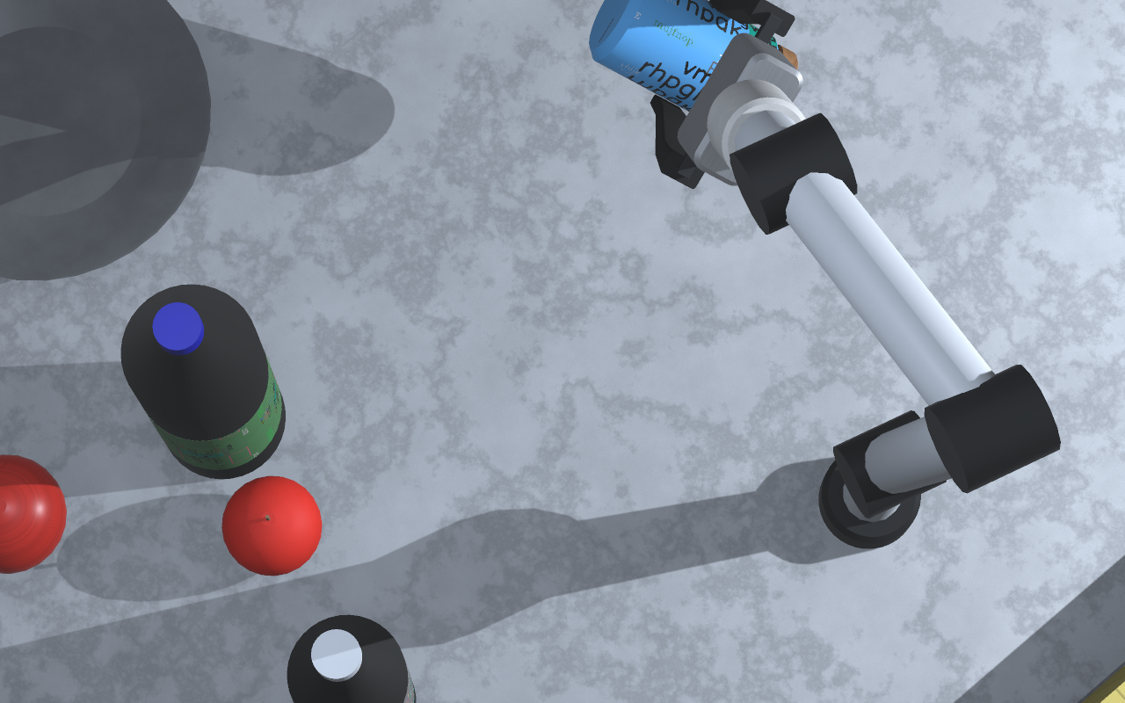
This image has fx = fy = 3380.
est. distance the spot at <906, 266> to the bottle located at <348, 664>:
0.42 meters
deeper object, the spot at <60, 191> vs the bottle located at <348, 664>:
The spot at <60, 191>
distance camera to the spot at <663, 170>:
2.14 meters
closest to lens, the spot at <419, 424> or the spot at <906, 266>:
The spot at <906, 266>
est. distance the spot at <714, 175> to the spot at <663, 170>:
0.07 meters
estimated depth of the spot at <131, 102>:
2.41 meters
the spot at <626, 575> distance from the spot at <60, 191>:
0.49 meters
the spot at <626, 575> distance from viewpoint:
2.35 meters
